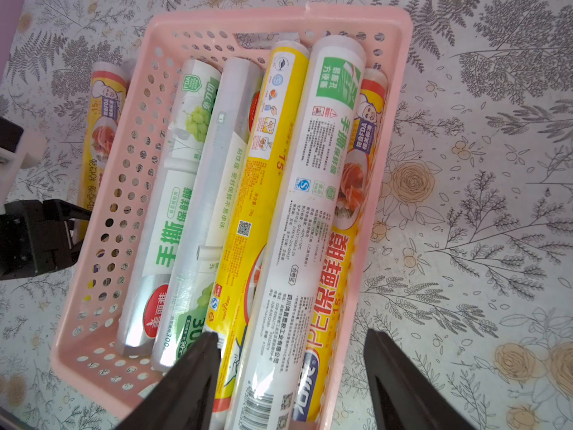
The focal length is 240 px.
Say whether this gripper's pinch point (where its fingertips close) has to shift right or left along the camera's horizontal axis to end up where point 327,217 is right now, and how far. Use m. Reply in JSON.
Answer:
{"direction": "right", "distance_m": 0.031}

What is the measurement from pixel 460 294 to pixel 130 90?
369mm

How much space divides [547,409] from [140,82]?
1.486 feet

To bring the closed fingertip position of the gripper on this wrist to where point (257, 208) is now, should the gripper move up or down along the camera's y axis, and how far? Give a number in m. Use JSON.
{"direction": "up", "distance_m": 0.055}

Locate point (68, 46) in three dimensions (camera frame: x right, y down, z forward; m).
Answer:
(-0.378, -0.274, 0.420)

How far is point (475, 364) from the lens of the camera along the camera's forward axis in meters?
0.205

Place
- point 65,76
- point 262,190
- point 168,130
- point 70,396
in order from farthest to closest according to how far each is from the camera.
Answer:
point 65,76
point 70,396
point 168,130
point 262,190

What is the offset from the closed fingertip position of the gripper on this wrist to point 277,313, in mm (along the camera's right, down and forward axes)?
(-9, 21, 89)

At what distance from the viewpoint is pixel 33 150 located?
25.4 centimetres

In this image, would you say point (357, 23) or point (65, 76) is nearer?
point (357, 23)

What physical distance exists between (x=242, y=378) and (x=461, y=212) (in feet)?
0.765

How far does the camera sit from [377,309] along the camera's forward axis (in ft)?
0.761

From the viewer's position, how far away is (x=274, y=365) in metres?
0.182

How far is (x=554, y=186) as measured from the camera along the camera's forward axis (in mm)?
204

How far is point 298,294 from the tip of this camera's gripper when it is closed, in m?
0.090

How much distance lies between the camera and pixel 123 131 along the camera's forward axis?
9.75 inches

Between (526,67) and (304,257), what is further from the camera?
(526,67)

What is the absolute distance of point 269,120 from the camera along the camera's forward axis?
0.212m

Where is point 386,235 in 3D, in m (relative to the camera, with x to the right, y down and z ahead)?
(0.099, 0.019, 0.238)

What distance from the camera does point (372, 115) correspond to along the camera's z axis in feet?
0.714

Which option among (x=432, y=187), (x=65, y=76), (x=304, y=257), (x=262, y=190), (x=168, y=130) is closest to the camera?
(x=304, y=257)

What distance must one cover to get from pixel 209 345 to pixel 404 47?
0.699 ft

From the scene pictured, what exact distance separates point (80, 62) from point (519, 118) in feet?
2.009

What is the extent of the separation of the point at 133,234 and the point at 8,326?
0.293 meters

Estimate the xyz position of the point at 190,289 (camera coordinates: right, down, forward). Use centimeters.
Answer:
(-9.7, 7.0, 24.6)

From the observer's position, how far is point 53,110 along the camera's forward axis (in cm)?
40.9
